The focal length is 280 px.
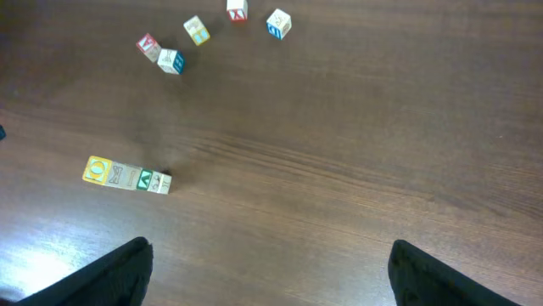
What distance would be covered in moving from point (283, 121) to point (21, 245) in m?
0.499

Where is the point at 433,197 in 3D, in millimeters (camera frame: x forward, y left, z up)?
(401, -242, -67)

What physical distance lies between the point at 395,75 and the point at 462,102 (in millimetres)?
109

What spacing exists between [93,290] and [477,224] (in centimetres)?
47.0

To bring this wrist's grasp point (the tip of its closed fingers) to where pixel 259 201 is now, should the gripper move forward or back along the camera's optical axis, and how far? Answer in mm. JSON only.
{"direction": "forward", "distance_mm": 339}

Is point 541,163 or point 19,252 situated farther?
point 19,252

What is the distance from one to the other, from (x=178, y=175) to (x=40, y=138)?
0.293 metres

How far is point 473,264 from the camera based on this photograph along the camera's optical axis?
37.5 centimetres

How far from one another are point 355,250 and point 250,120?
0.261 metres

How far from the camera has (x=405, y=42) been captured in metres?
0.462

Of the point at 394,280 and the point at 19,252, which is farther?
the point at 19,252

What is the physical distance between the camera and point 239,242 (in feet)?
1.391

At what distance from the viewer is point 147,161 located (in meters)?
0.475

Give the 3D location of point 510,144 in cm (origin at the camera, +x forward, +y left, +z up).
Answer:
(40.3, -35.7, 1.0)

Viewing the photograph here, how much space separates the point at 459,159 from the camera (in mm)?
408

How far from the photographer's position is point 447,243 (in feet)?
1.264

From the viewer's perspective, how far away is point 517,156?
399mm

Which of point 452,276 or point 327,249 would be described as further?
point 327,249

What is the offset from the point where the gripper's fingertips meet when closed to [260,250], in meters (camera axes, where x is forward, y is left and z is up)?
(0.323, 0.013, -0.114)

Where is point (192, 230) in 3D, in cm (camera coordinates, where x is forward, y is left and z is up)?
(43.8, 12.2, -12.5)

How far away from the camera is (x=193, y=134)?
18.70 inches

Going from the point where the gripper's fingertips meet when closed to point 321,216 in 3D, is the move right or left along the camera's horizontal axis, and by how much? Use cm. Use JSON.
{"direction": "right", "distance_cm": 7.9}

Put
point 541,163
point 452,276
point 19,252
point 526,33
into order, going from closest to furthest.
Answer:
point 452,276
point 541,163
point 526,33
point 19,252

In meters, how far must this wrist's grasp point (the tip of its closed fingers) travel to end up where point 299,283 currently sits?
0.345

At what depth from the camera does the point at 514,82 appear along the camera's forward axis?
0.423 metres

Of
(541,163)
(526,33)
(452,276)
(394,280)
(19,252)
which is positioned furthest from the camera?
(19,252)

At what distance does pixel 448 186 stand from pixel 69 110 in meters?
0.667
